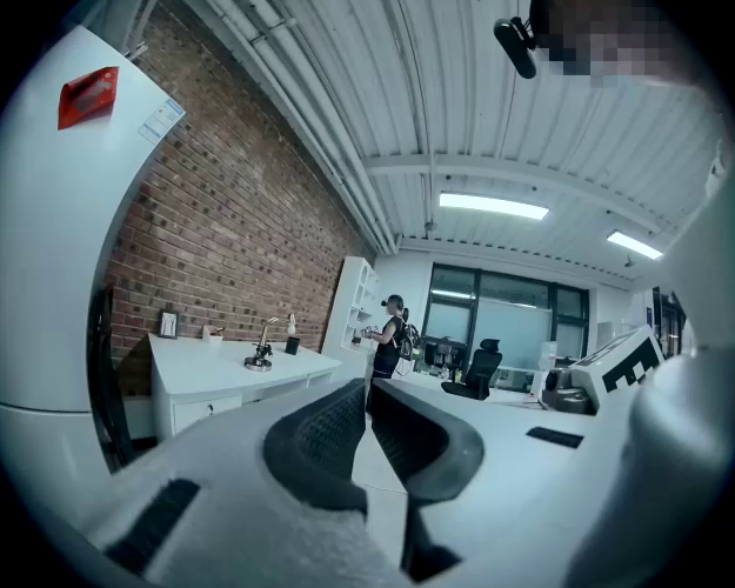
The segment joining the surface at [476, 389] and the surface at [525, 360] has a length of 1.59 m.
The segment joining the surface at [450, 232] and the surface at [365, 365] has a length of 2.62 m.
The segment joining the surface at [426, 209] and the surface at [273, 298] has a length of 2.40 m.
Of the surface at [450, 232] and the surface at [273, 298], the one in front from the camera's view is the surface at [273, 298].
Of the surface at [365, 365] and the surface at [426, 209], the more distant from the viewpoint is the surface at [426, 209].
Measured from the camera, the farther of the surface at [525, 360] and the surface at [319, 343] is the surface at [525, 360].
